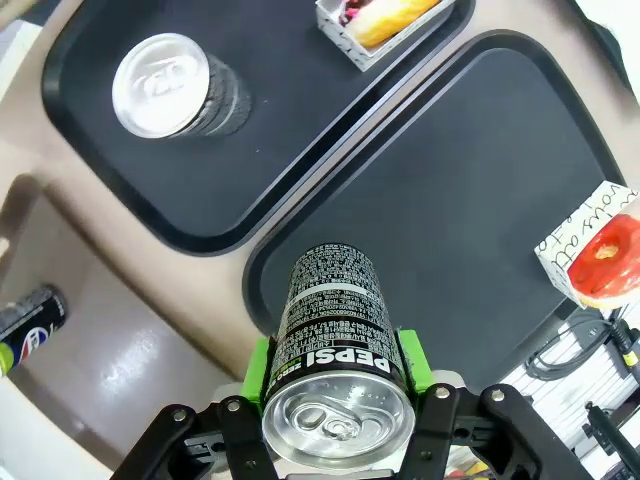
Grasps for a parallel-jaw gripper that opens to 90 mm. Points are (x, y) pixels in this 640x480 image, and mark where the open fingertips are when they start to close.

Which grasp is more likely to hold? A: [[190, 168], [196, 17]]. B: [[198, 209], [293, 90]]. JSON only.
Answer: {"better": "A", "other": "misses"}

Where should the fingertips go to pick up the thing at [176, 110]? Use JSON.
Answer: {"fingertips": [[162, 154], [202, 28]]}

